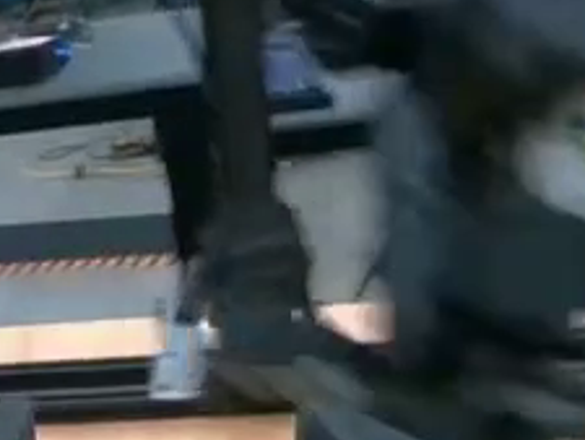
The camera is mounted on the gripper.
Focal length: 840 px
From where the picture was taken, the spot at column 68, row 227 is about 3.390 meters away.
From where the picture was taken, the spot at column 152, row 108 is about 1.219 meters away.
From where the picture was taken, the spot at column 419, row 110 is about 0.327 meters away.
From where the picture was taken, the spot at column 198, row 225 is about 1.309 meters away.
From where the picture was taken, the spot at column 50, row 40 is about 1.287 meters away.
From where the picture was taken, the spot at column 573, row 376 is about 0.305 meters away.
